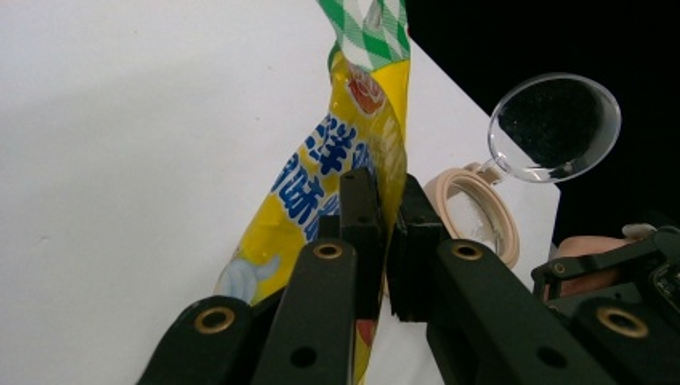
Given the spot at column 332, row 271 and the spot at column 109, row 149, the farther one from the lens is the spot at column 109, row 149.
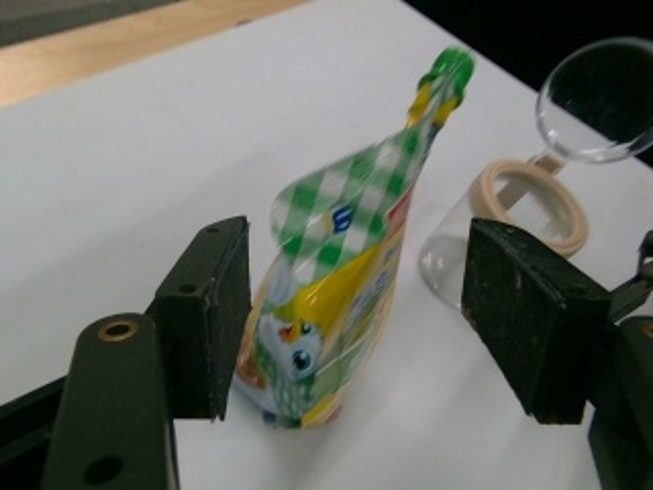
Given the spot at column 582, row 388 and the spot at column 288, row 164, the farther one from the lens is the spot at column 288, row 164.
